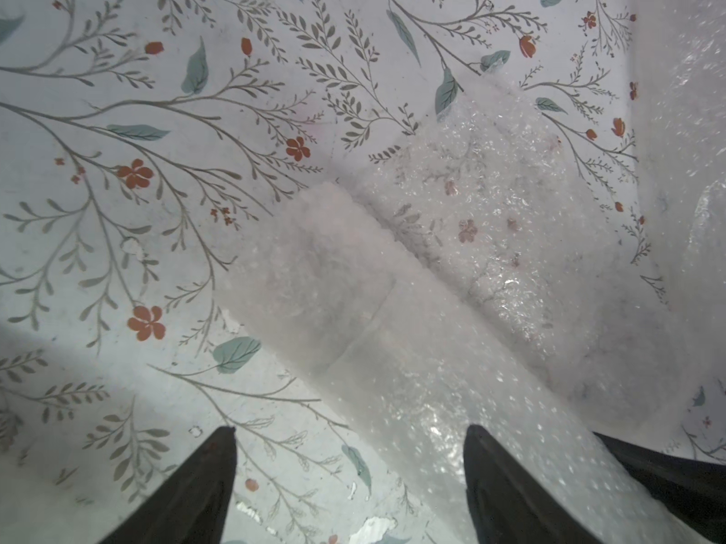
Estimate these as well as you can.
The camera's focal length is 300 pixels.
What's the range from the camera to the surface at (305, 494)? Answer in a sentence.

The surface at (305, 494) sits 17.9 cm from the camera.

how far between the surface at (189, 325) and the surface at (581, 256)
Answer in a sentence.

The segment joining the surface at (189, 325) and the surface at (581, 256) has a length of 27.7 cm.

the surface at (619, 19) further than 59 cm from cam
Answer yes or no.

No

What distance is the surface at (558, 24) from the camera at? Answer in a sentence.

The picture puts the surface at (558, 24) at a depth of 24.3 cm.

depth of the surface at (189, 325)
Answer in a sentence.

Measured from the camera, the surface at (189, 325) is 16.8 cm away.

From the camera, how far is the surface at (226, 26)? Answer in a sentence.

The camera sees the surface at (226, 26) at a depth of 18.0 cm.

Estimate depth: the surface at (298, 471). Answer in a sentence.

The surface at (298, 471) lies at roughly 17.8 cm from the camera.

